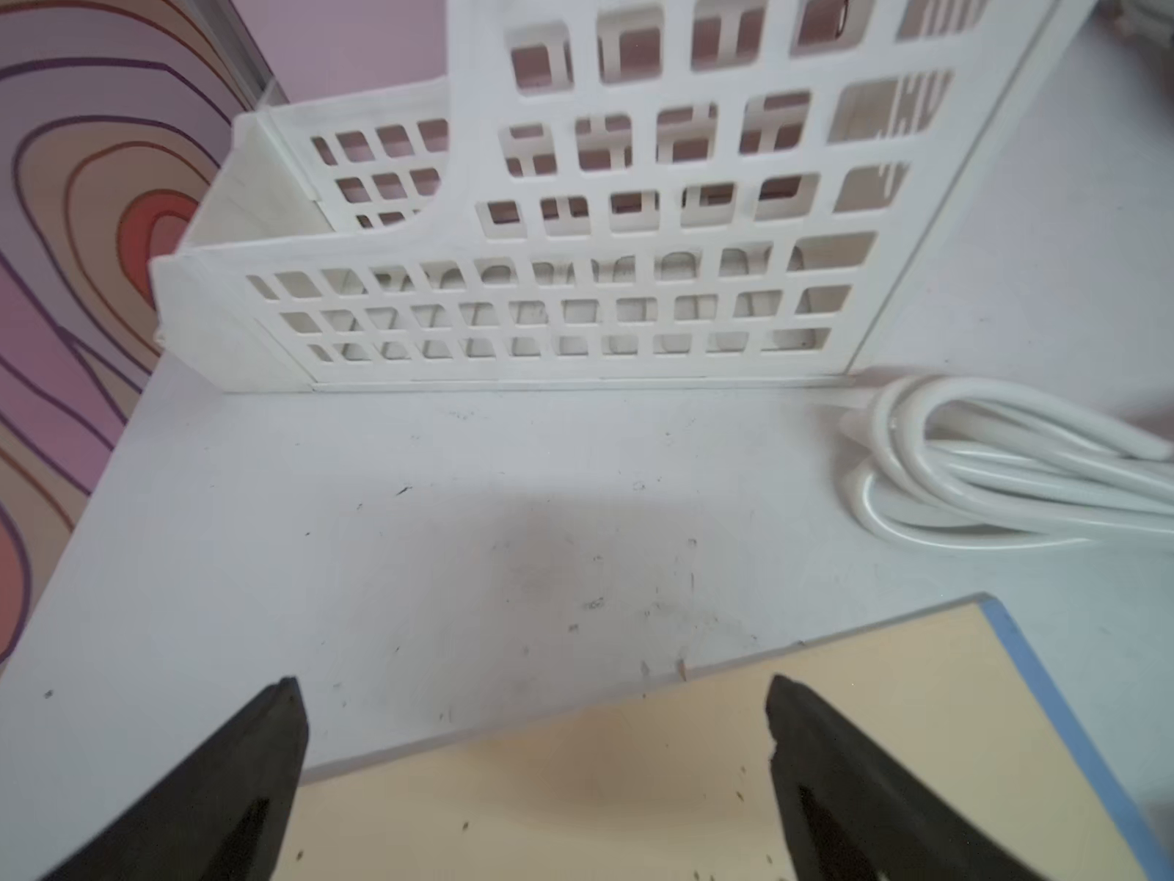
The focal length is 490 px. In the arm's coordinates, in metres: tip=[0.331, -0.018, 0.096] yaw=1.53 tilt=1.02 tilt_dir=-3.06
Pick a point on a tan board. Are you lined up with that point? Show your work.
Tan board: pixel (661, 763)
Going straight down, the gripper lands at: (579, 726)
Gap right in the picture ≈ 0.025 m
Gap up in the picture ≈ -0.010 m
Picture right, in the arm's axes = (cos(yaw), sin(yaw)) = (cos(1.53), sin(1.53)) = (0.041, 0.999)
Picture up, in the arm's axes = (-sin(yaw), cos(yaw)) = (-0.999, 0.041)
Move = gap right * picture right + gap up * picture up = 0.025 * (0.041, 0.999) + (-0.010) * (-0.999, 0.041) = (0.011, 0.025) m
New position = tip + move = (0.331, -0.018) + (0.011, 0.025) = (0.342, 0.007) m
Distance to move = sqrt(0.011^2 + 0.025^2) = 0.027 m
Lined up (within 0.02 m)? 0.027 >= 0.02, so no
